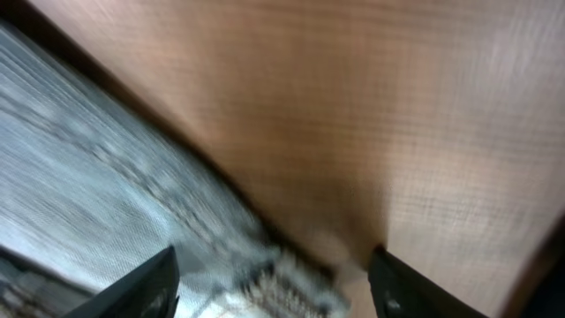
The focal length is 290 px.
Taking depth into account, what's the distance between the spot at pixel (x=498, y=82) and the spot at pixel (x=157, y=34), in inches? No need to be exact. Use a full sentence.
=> The segment joining the spot at pixel (x=498, y=82) and the spot at pixel (x=157, y=34) has a length of 3 inches.
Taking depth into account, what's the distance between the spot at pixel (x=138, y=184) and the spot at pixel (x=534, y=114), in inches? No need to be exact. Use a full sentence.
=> The segment joining the spot at pixel (x=138, y=184) and the spot at pixel (x=534, y=114) has a length of 4 inches.
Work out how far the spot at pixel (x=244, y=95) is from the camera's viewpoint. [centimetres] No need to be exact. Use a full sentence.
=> From the lens, the spot at pixel (x=244, y=95) is about 7 centimetres away.
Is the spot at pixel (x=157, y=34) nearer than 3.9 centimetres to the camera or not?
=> no
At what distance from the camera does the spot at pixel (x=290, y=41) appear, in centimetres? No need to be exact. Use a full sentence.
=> The range from the camera to the spot at pixel (x=290, y=41) is 6 centimetres.
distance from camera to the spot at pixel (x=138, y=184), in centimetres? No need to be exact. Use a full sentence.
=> From where the picture was taken, the spot at pixel (x=138, y=184) is about 8 centimetres away.
